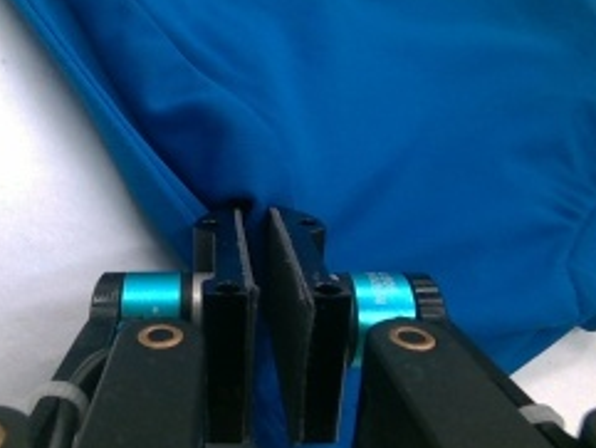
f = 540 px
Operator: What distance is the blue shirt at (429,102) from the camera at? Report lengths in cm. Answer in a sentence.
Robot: Its depth is about 18.9 cm.
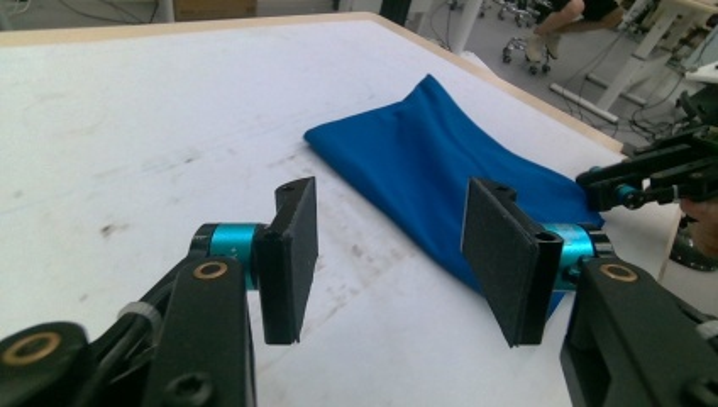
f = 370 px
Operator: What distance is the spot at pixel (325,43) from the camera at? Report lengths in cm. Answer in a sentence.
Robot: Its depth is about 49.4 cm.
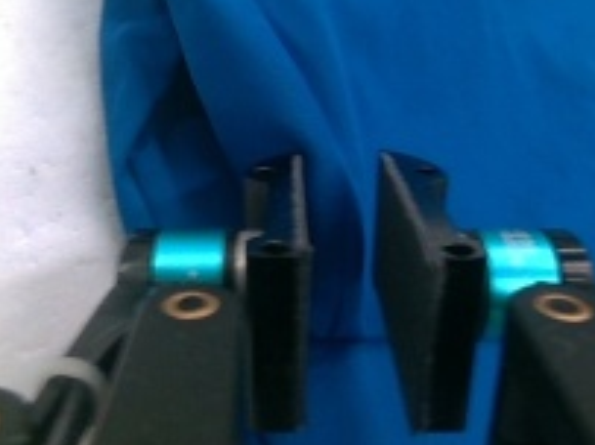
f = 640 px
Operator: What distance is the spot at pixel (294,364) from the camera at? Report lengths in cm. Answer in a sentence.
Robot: Its depth is about 8.1 cm.
